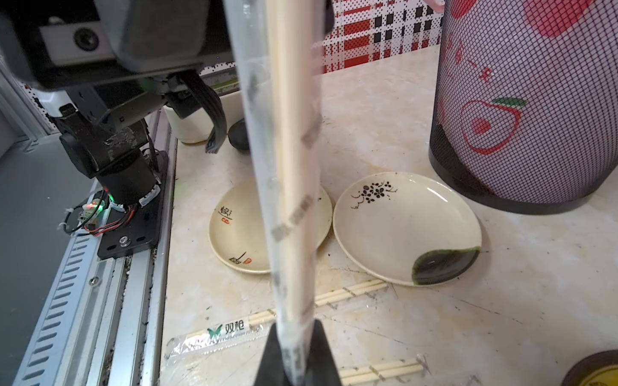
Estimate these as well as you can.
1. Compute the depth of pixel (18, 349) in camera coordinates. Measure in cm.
27.6 cm
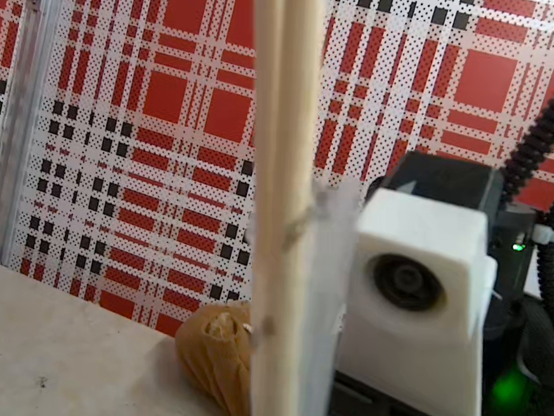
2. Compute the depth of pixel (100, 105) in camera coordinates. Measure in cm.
72.9 cm
